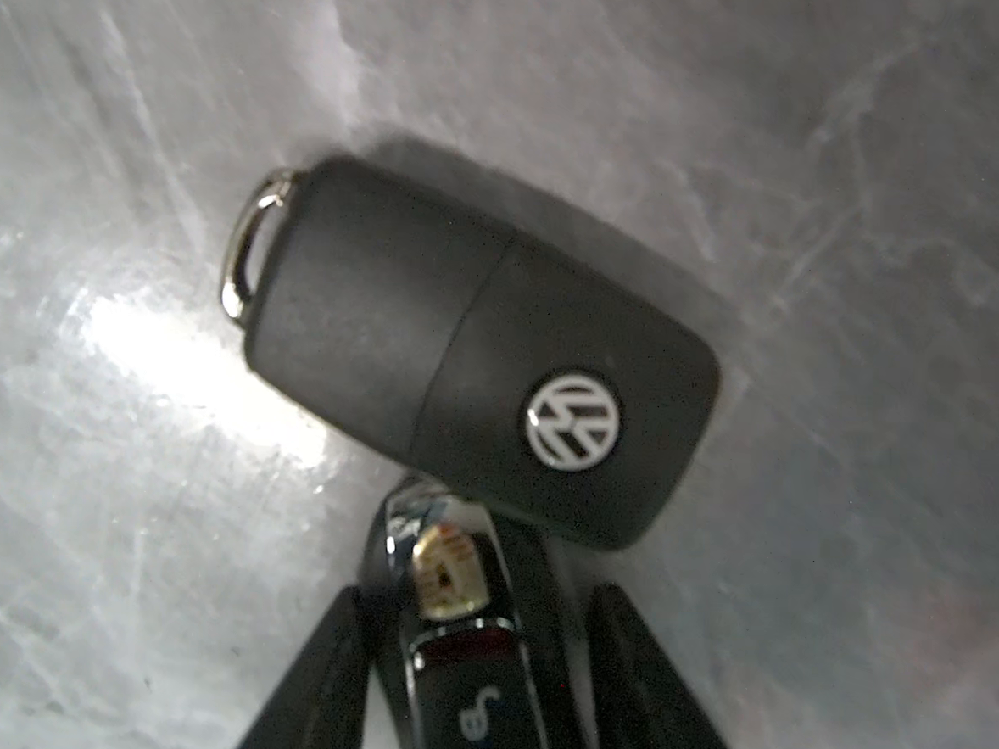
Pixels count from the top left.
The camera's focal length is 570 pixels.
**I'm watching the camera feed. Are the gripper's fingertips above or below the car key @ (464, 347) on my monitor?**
Below.

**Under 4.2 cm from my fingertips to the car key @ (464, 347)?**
No.

